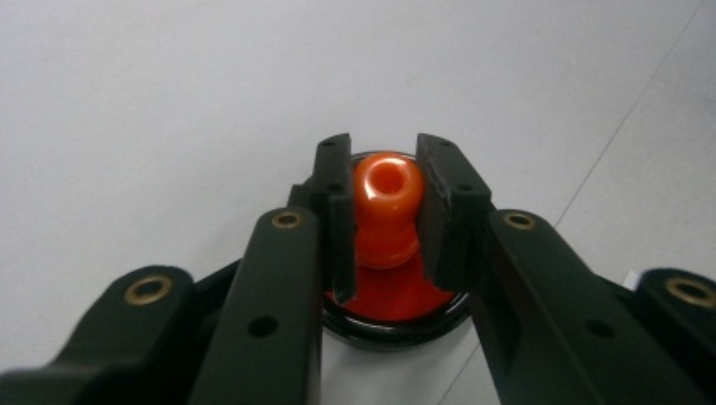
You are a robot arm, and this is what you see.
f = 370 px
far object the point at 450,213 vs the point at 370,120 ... the point at 370,120
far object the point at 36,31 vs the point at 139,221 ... the point at 36,31
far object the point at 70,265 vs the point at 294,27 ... the point at 294,27
